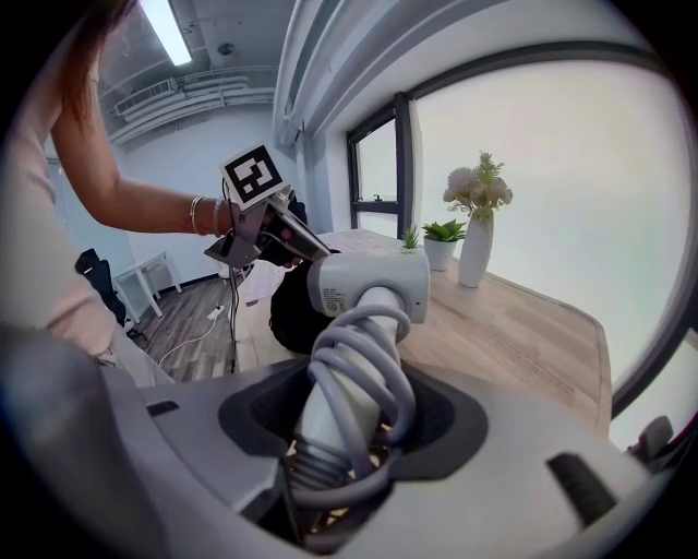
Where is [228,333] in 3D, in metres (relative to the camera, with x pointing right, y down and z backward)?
(-1.202, 0.513, -1.313)

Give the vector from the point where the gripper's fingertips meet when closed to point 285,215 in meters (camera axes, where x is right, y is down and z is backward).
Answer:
(-0.079, -0.133, -0.083)

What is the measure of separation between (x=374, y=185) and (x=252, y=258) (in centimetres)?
170.9

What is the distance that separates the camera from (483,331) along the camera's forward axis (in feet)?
0.831

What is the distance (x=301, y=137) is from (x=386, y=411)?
115.35 inches

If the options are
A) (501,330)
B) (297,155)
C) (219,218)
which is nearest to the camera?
(219,218)

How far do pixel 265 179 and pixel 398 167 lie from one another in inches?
50.08

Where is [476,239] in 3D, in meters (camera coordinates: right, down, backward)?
(0.296, -0.098, -0.342)

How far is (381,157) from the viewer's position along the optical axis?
1.332m

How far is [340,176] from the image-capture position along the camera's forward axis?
5.787 ft

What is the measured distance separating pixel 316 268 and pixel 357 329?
7.5 centimetres

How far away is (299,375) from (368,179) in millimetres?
1950

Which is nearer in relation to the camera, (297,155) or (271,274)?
(271,274)

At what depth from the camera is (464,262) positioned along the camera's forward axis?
39.0 centimetres

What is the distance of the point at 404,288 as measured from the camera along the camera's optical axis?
0.419 ft

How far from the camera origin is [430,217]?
1.102 metres

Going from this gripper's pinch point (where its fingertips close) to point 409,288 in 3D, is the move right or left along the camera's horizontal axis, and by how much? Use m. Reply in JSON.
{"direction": "right", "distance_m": 0.051}

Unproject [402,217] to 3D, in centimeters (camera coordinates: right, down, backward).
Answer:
(38.0, -48.4, -121.4)

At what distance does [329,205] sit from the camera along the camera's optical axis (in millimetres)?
1897

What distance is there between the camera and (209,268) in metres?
2.386

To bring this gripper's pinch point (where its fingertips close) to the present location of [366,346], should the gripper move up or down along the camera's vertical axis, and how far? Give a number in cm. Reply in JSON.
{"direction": "up", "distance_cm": 1.8}

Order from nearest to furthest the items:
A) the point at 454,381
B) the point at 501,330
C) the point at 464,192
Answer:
the point at 454,381, the point at 501,330, the point at 464,192

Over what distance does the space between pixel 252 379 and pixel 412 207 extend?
137.2 cm

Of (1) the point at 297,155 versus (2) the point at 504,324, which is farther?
(1) the point at 297,155

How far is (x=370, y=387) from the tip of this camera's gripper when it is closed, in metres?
0.035

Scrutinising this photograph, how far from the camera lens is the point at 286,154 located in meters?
2.172

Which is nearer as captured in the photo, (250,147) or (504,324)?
(250,147)
